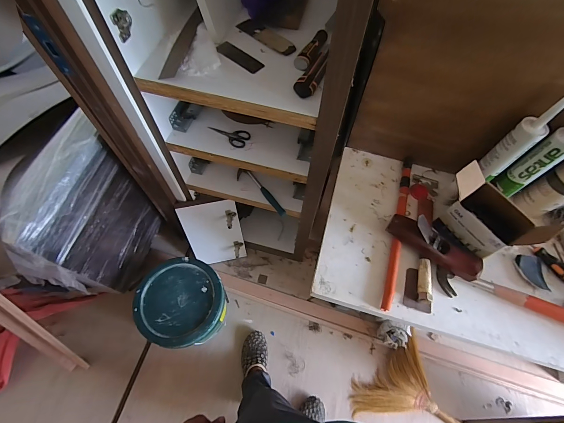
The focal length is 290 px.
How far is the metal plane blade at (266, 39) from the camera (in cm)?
72.9
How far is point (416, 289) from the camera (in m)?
0.576
